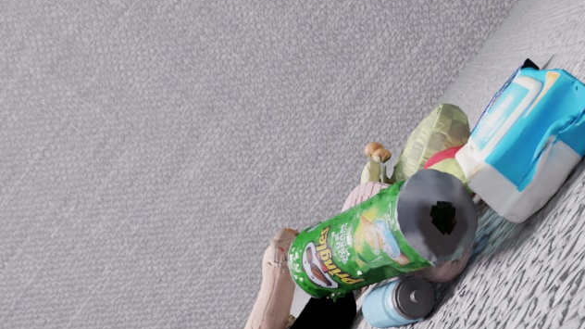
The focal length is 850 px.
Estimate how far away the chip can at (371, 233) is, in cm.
70.9
